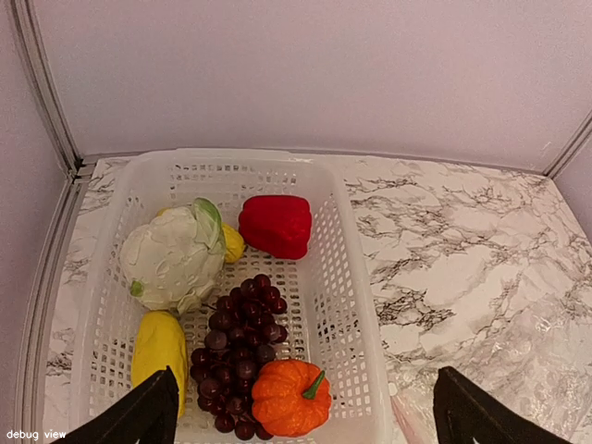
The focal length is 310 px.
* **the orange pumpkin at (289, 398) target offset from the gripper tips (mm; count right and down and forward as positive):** [-12, 151, 99]
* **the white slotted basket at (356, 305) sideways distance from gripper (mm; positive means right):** 50
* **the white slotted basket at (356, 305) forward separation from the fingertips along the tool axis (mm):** 165
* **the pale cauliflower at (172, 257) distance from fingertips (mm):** 221
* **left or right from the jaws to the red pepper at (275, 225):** left
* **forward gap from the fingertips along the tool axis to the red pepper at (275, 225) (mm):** 269
